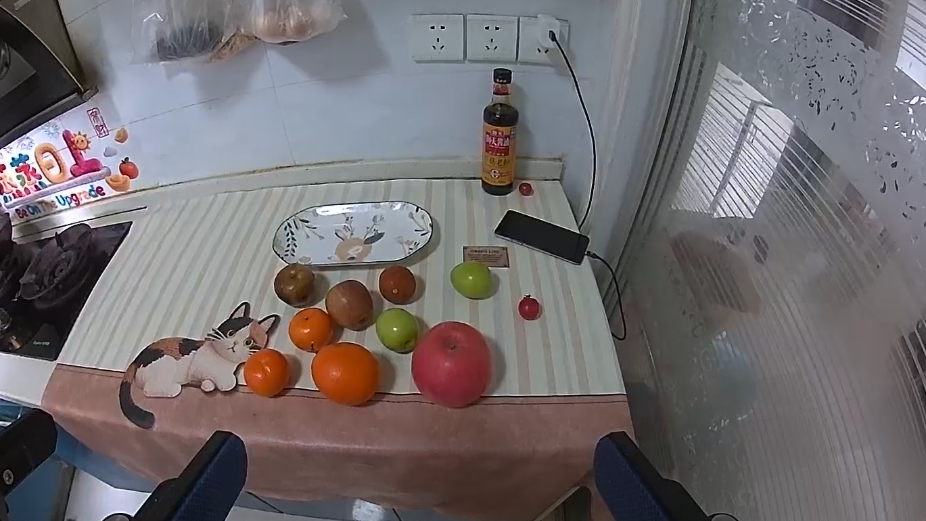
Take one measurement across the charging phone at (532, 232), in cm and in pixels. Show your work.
Physical size ≈ 15.8 cm
Opposite edges: (500, 220), (586, 252)
Apparent size = √((586 - 500)² + (252 - 220)²) = 92 px
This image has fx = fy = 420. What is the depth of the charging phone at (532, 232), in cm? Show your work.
Depth = focal length · physical size / apparent size = 420 · 15.8 / 92 = 72.1 cm
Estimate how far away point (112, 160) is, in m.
0.75
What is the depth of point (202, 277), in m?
0.69
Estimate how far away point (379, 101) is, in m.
0.70
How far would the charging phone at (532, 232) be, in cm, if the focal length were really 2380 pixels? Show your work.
Depth = focal length · physical size / apparent size = 2380 · 15.8 / 92 = 408.7 cm
